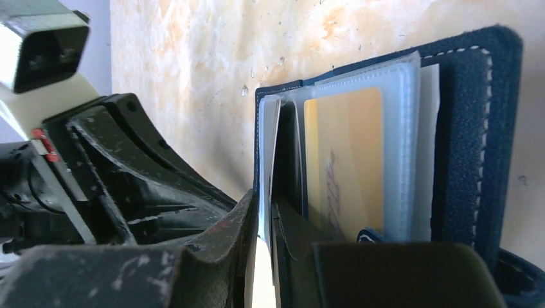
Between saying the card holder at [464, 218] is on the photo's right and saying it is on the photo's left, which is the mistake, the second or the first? the second
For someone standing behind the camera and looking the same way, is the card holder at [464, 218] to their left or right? right
